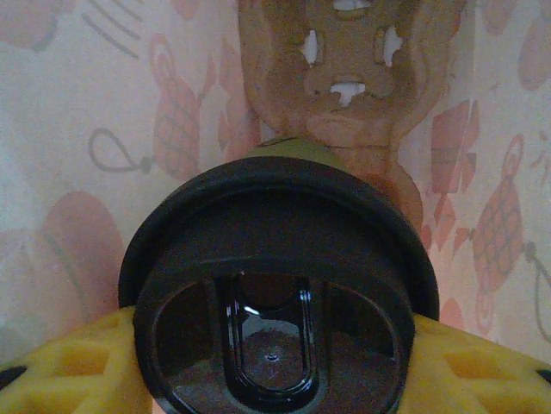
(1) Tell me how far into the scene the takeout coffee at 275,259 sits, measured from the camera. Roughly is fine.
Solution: 6 centimeters
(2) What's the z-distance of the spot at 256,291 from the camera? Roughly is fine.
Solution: 8 centimeters
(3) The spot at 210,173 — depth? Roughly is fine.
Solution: 8 centimeters
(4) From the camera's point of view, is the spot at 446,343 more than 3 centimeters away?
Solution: yes
